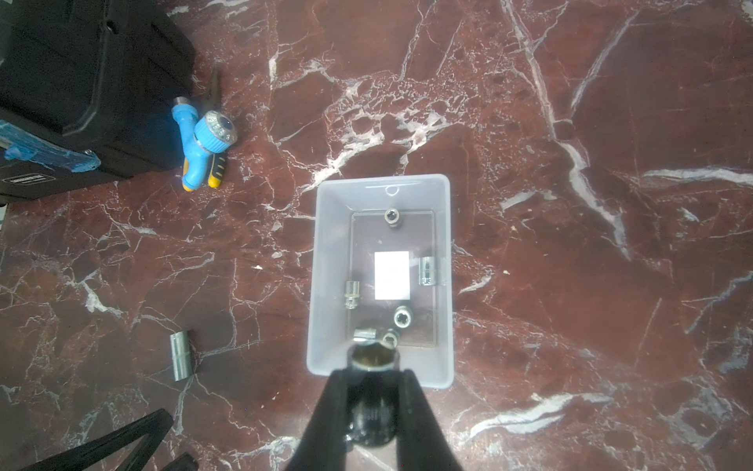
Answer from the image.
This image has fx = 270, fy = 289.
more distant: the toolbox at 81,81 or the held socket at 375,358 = toolbox
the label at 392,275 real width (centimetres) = 4
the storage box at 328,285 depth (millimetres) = 237
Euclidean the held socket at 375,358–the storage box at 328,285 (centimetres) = 16
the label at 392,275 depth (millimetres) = 272
